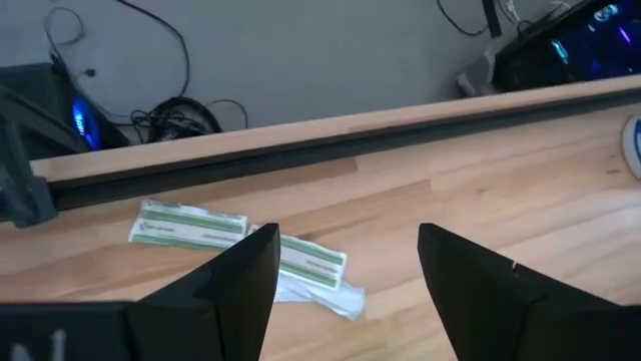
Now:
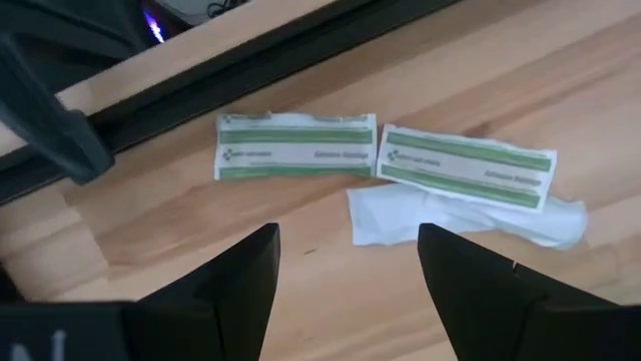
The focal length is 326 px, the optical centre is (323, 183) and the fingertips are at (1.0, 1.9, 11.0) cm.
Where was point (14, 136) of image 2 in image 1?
out of view
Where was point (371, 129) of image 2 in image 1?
[242, 225]
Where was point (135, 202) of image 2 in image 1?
[51, 250]
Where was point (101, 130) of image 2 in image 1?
[53, 193]
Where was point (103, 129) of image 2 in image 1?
[54, 193]
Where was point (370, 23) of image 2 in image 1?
[252, 167]
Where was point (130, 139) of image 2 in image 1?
[73, 203]
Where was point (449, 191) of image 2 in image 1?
[285, 270]
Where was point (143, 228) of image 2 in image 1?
[51, 272]
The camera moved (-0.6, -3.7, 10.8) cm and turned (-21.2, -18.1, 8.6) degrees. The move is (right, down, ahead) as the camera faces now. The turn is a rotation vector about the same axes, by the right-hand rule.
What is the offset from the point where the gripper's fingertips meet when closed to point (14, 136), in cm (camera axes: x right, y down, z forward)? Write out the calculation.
Same point in image 1: out of view, so can't triangulate
Depth ≈ 15.8 cm
Right of the camera ≈ -15.2 cm
Down from the camera ≈ -2.3 cm
From the fingertips = (right, down, depth) - fingertips = (-15.2, -2.3, 15.8) - (1.0, 1.9, 11.0) = (-16.2, -4.2, 4.8) cm
Between the fingers? no
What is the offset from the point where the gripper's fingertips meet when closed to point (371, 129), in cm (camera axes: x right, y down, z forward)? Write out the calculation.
Same point in image 1: (242, 225)
Lens distortion: small
Without the rotation = (242, 225) rotated by (21.2, 18.1, -8.6) degrees = (345, 106)
Parallax in x = 345 - 371 = -26 px
Pixels from centre = 345 - 323 = 22 px
Depth = (focal length · move right - pixels from centre · move ahead) / parallax = (326 · (-0.6) - 22 · 10.8) / (-26) = (-195.6 - 237.6) / (-26) = -433.2 / (-26) = 16.7 cm
Right of the camera = (x - centre x) · depth / focal length = (371 - 323) · 16.7 / 326 = 2.5 cm
Down from the camera = (y - centre y) · depth / focal length = (129 - 183) · 16.7 / 326 = -2.8 cm
From the fingertips = (right, down, depth) - fingertips = (2.5, -2.8, 16.7) - (1.0, 1.9, 11.0) = (1.5, -4.7, 5.7) cm
Between the fingers? no
